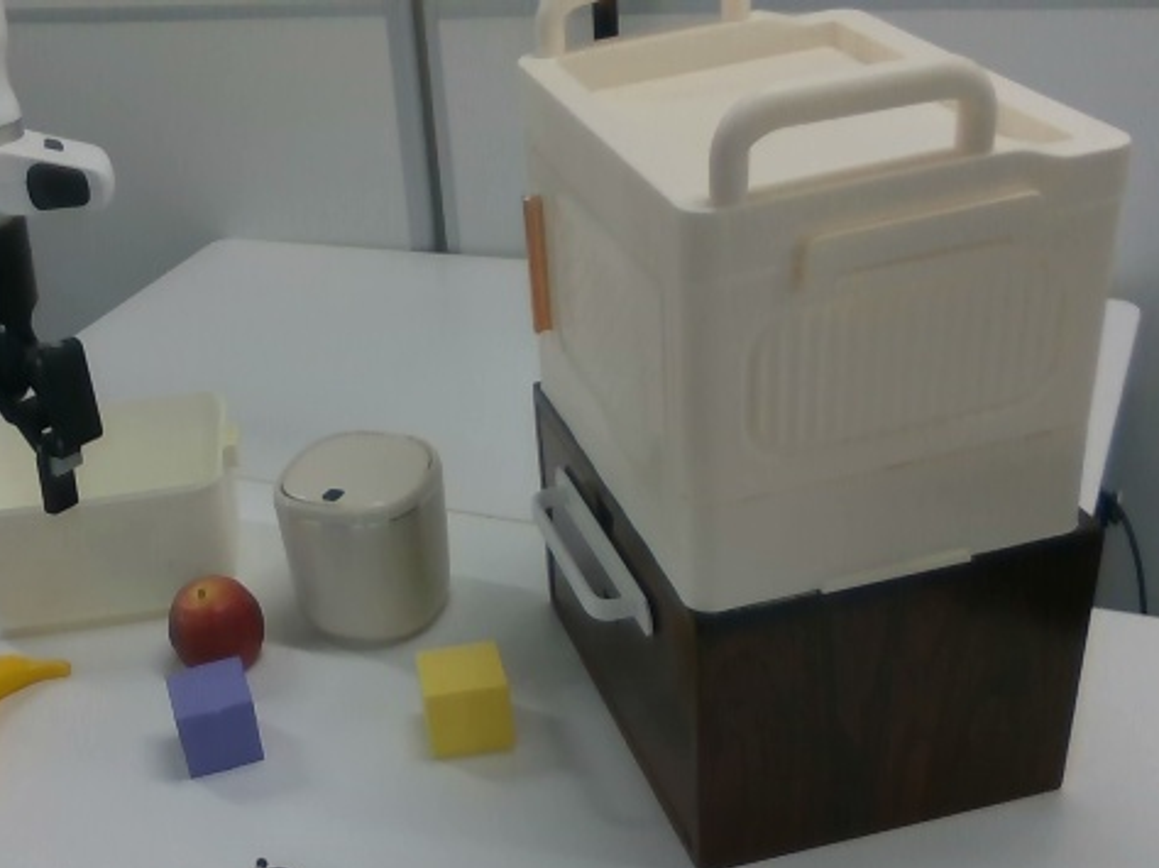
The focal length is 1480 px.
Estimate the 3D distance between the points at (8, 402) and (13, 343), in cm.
3.3
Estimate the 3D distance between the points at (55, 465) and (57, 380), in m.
0.057
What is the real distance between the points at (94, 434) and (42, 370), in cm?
4.8
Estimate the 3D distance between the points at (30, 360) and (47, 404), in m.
0.027
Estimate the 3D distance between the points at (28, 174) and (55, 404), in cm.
12.2
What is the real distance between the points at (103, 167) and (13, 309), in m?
0.093
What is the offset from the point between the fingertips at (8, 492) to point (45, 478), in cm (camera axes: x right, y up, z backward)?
3.2, 0.6, 4.4
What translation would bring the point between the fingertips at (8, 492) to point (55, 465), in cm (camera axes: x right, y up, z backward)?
3.8, 1.2, 4.7
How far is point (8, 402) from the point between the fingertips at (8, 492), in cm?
8.0
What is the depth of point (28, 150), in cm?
77.4
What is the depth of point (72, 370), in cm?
81.7
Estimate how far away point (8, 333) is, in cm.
81.7
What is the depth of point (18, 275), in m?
0.813
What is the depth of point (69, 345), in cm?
81.6
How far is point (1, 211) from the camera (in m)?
0.782
